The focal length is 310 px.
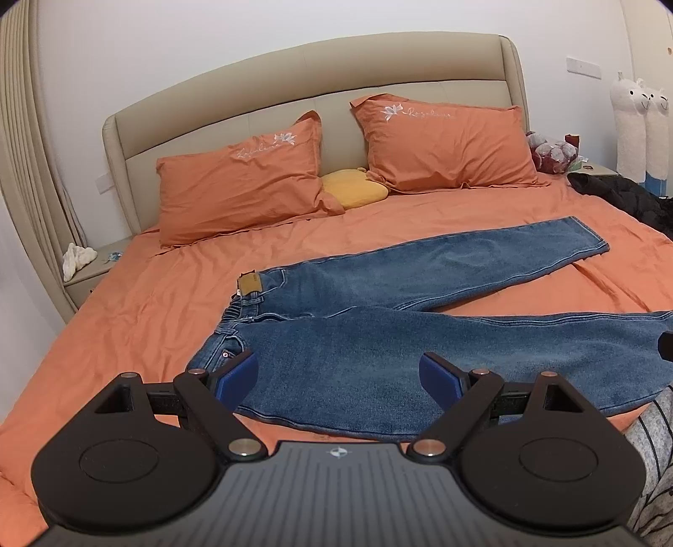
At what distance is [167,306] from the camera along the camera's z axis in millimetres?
675

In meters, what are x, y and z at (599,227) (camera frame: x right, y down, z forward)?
(0.716, -0.142, 0.642)

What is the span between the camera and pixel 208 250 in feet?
3.01

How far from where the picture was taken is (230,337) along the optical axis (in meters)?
0.48

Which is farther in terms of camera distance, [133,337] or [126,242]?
[126,242]

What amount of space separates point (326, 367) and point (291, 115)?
0.99m

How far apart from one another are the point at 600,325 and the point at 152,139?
1.56m

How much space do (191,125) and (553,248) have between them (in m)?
1.31

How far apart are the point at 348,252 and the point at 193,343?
15.92 inches

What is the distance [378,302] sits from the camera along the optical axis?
54.3 centimetres

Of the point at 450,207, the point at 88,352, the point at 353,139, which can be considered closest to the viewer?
the point at 88,352

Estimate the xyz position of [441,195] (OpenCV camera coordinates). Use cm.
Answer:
(32.3, -27.3, 96.0)

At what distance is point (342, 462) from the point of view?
0.181 feet

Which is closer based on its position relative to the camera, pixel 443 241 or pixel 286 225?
pixel 443 241

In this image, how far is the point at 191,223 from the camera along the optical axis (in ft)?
3.15

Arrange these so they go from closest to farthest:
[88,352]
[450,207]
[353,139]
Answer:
[88,352] → [450,207] → [353,139]

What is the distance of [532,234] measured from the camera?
654 mm

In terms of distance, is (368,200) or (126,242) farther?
(126,242)

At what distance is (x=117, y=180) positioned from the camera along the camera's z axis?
109.3 centimetres

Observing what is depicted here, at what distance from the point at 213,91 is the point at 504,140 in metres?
1.14

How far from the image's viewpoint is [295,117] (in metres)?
1.06

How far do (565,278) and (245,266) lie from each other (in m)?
0.75

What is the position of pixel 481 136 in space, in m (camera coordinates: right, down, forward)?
(0.497, -0.510, 0.958)
